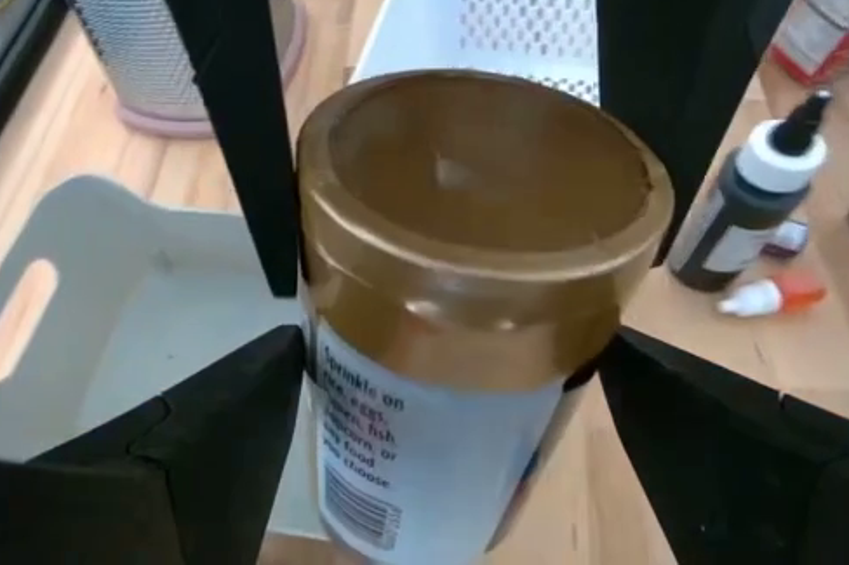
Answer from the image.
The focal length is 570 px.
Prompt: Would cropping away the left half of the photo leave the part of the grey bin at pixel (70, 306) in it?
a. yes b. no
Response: b.

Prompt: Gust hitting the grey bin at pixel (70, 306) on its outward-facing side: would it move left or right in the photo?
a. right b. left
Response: a.

